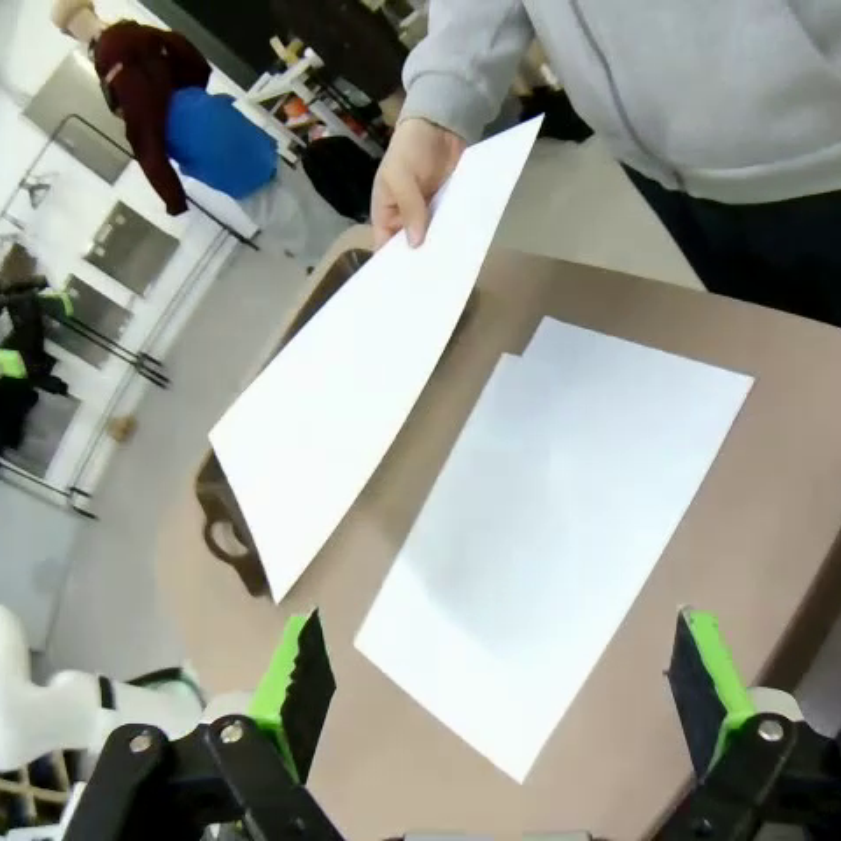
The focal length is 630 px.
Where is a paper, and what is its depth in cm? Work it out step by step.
Position in the image: (589, 442)
Endpoints: (438, 719), (641, 347)
Apparent size = sqrt((641 - 438)^2 + (719 - 347)^2) = 424 px
Physical size: about 32.7 cm
Depth = focal length * physical size / apparent size = 630 * 32.7 / 424 = 48.6 cm
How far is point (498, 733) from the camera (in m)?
0.412
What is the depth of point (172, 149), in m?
1.724
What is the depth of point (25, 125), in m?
2.643
